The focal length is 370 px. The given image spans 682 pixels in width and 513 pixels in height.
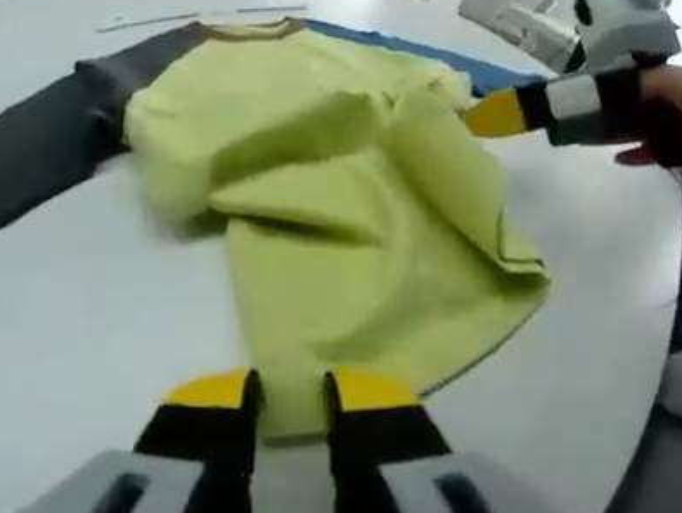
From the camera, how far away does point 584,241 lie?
0.232 metres

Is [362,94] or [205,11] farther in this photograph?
[205,11]

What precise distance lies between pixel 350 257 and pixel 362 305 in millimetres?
29

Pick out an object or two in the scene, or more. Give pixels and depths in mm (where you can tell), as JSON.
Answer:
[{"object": "white table", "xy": [30, 364], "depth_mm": 100}, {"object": "blue sleeve", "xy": [445, 56]}, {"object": "thin pale strip", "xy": [144, 25], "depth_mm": 313}]

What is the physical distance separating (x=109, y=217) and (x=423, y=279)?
15.3 cm

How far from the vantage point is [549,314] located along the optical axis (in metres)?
0.180

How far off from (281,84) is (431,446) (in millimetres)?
261

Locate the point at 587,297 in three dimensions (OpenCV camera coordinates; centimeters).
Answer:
(16.1, 3.0, 19.7)

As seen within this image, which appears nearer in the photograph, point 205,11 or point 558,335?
point 558,335

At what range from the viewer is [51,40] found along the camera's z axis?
263 millimetres

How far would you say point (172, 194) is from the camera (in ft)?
0.506

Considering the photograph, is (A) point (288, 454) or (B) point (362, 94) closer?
(A) point (288, 454)

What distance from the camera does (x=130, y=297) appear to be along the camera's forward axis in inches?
5.19

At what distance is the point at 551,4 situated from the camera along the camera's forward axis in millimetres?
2119

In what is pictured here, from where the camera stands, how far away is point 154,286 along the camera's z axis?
138 millimetres

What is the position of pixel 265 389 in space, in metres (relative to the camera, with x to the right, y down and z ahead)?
(-0.024, 0.046, 0.117)

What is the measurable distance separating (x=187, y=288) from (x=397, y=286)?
0.088m

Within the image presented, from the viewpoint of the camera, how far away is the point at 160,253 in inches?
5.82
